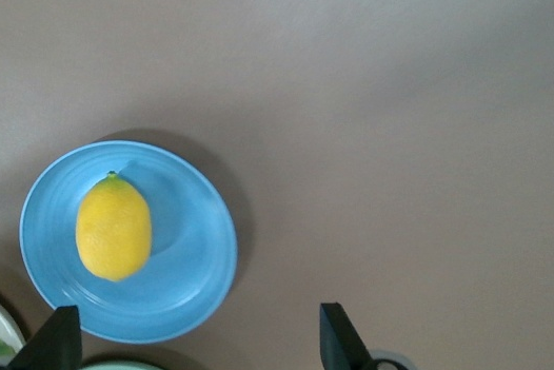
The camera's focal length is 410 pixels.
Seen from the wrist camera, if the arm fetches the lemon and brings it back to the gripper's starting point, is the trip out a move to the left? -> yes
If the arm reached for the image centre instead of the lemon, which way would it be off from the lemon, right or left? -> right
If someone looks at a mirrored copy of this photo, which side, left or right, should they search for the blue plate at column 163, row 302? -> right
